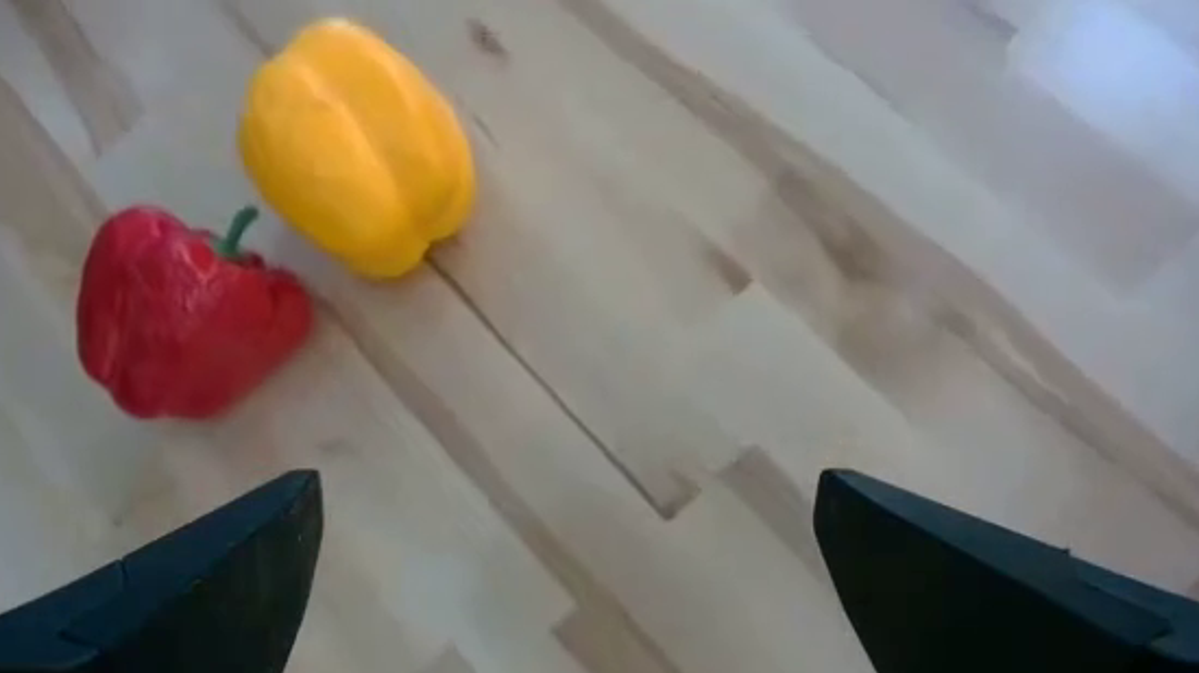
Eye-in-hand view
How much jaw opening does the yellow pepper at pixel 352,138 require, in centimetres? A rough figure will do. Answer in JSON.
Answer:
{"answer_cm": 8}
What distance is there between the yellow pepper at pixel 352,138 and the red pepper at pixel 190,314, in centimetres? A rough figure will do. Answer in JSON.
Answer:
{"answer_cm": 8}
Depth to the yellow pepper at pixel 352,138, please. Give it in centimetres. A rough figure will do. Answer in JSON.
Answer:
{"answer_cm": 23}
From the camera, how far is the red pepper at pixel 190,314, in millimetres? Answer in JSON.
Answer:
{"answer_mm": 233}
